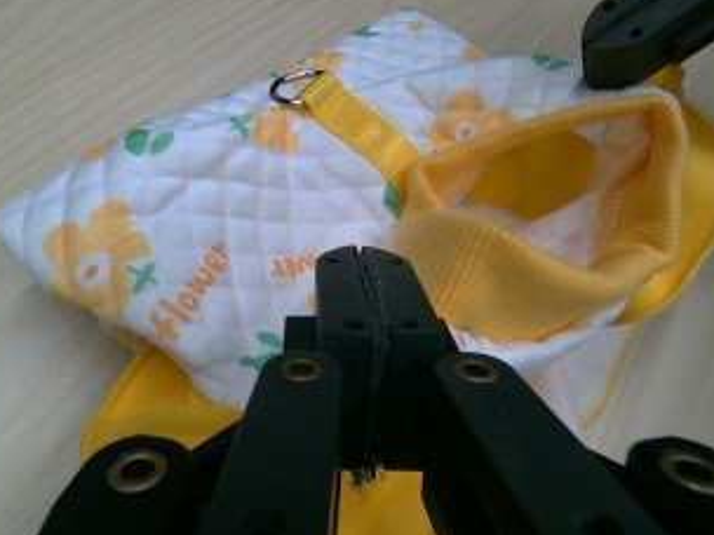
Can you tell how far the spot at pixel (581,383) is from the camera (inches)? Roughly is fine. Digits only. 8
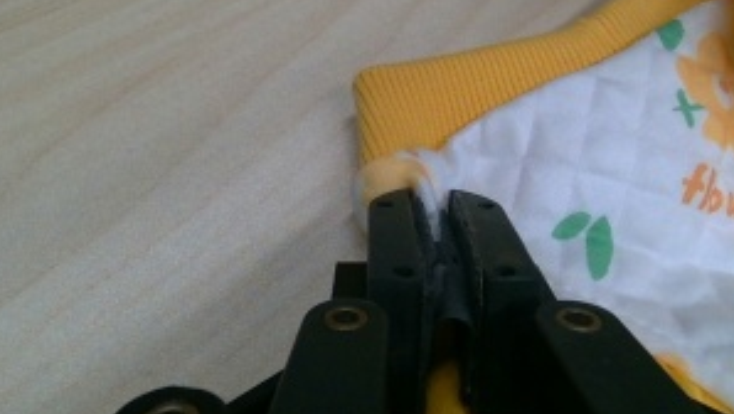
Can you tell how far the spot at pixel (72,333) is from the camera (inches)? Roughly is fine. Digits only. 4
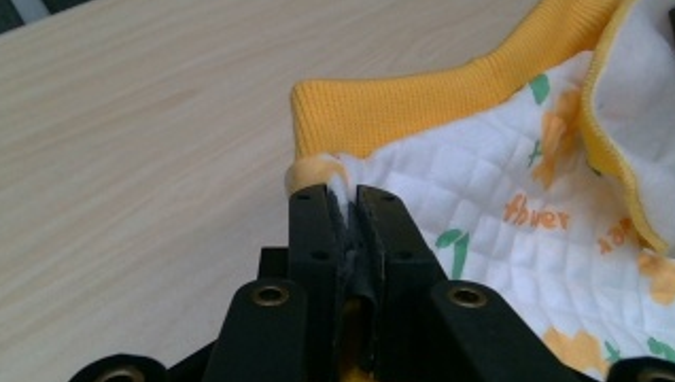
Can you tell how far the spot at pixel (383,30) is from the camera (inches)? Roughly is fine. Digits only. 13
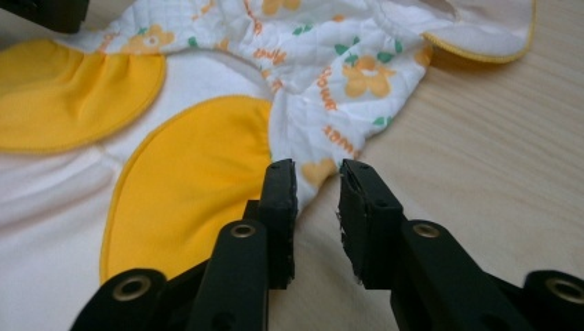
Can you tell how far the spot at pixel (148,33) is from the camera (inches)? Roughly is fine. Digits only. 8
